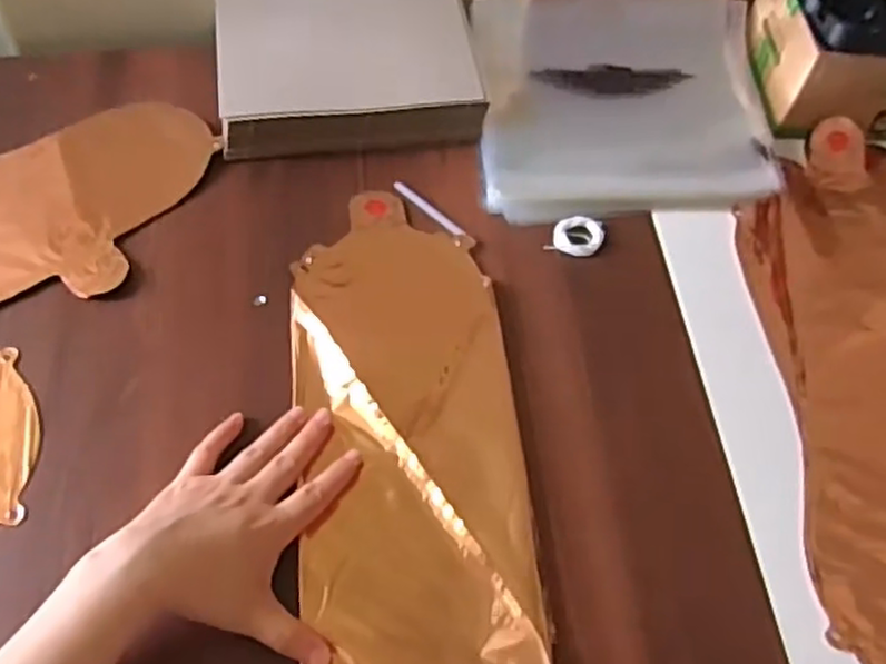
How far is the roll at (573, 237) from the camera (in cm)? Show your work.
Endpoints: (550, 237), (607, 237)
Physical size ≈ 4.0 cm
Size in the image = 607 - 550 = 57 px
Focal length ≈ 770 px
Distance from the camera = focal length * physical size / size in the image = 770 * 4.0 / 57 = 54.0 cm
